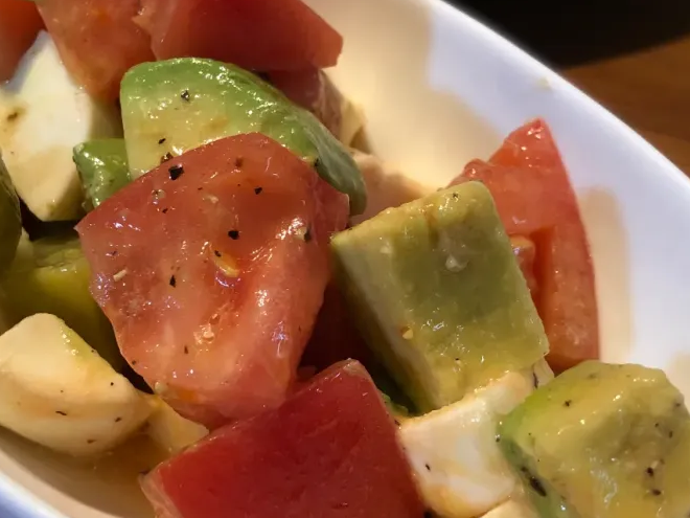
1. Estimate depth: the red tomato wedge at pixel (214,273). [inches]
8.4 in
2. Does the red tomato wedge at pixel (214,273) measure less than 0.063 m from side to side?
yes
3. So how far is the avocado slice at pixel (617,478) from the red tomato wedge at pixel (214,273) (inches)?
2.2 in
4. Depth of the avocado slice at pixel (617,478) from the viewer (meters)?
0.196 m
